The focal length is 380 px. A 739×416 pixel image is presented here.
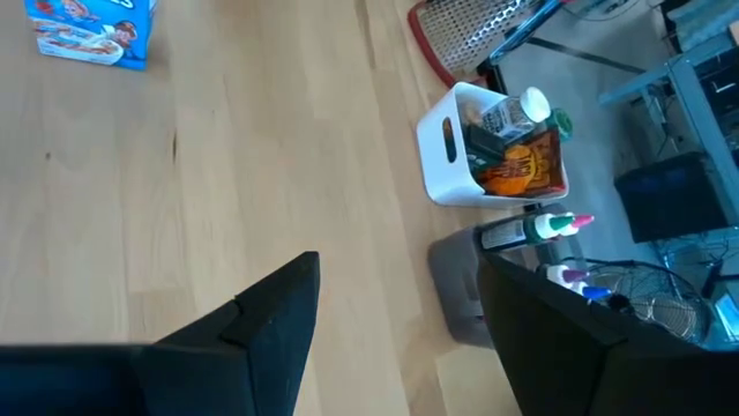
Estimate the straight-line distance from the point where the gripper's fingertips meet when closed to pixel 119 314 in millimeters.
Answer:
270

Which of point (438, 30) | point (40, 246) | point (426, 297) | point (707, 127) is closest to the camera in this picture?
point (40, 246)

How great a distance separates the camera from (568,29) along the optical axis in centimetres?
295.5

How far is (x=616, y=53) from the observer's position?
3.329 meters

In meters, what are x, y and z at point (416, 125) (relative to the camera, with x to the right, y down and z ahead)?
(0.066, -0.108, 0.509)

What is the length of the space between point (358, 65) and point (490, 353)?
40.0 cm

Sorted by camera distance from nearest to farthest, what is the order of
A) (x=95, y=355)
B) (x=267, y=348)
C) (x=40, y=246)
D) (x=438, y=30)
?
(x=95, y=355)
(x=267, y=348)
(x=40, y=246)
(x=438, y=30)

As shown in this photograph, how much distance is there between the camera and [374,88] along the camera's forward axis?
48.8cm

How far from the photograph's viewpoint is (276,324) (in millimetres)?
70

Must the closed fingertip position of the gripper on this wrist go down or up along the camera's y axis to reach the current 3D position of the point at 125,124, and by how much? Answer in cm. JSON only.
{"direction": "up", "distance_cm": 8.8}

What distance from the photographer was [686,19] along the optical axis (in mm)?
3947

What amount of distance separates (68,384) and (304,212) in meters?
0.353

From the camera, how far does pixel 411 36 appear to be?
55.8 centimetres

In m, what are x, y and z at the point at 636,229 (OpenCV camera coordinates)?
(1.827, 0.166, 2.519)

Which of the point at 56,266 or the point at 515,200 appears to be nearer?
the point at 56,266

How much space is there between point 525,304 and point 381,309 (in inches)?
13.13

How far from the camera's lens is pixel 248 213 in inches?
13.99

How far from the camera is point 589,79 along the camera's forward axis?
2.909m

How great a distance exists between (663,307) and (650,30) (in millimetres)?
3881

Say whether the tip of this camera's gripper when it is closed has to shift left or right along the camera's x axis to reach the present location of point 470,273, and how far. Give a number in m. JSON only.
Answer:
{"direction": "right", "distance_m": 0.099}

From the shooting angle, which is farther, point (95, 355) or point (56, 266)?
point (56, 266)

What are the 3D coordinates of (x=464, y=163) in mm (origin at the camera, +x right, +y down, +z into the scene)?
(110, -47, 423)

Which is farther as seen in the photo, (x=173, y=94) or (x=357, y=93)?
(x=357, y=93)

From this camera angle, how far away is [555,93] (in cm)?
255.5

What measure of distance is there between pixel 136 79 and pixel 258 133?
115 mm

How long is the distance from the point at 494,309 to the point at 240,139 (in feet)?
1.088

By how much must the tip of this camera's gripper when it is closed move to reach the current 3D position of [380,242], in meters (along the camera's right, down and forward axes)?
(0.004, 0.023, 0.315)
